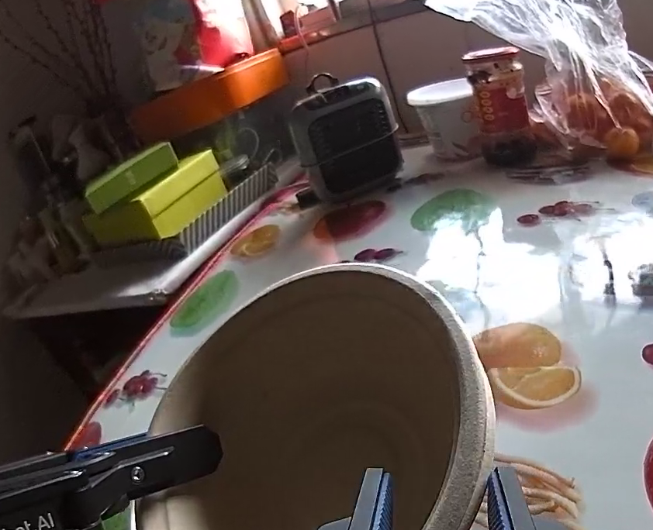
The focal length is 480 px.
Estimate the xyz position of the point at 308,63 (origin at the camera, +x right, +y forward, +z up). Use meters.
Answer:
(-0.051, 0.865, 0.387)

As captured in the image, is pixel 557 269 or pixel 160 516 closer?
pixel 160 516

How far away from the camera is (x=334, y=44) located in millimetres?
826

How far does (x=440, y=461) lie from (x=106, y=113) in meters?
1.09

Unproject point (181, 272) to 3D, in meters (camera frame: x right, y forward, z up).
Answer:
(-0.201, 0.638, -0.004)

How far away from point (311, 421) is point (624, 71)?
51.6 cm

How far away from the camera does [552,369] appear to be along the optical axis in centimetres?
24.2

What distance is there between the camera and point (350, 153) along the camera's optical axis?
54.6cm

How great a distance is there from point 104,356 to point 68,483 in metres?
1.08

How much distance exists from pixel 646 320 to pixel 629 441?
0.309 ft

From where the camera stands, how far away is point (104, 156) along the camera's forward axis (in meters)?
1.03

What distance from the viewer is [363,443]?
0.558 ft

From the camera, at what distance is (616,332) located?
244 millimetres

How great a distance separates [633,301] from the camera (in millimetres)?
260

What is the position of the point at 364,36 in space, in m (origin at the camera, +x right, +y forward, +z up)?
(0.048, 0.794, 0.415)

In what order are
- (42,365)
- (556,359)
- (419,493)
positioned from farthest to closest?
(42,365), (556,359), (419,493)

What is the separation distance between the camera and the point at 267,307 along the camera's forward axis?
18.8cm

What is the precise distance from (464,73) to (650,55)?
0.31m

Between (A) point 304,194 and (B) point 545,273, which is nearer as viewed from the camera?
(B) point 545,273

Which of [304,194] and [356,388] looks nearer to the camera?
[356,388]

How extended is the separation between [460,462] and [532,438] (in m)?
0.14

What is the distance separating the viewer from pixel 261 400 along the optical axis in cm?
18.8

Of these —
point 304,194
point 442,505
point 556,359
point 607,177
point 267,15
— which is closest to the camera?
point 442,505
